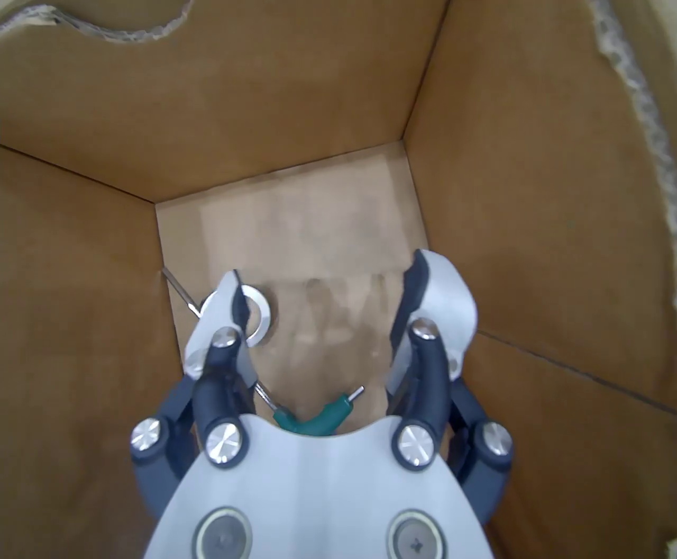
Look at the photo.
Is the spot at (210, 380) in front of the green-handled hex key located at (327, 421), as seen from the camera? Yes.
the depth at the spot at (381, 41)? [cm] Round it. 11cm.
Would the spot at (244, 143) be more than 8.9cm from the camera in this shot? Yes.
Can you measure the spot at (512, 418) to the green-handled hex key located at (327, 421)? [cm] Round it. 12cm.
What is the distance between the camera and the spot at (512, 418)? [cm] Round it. 12cm.
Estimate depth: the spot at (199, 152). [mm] 160mm.
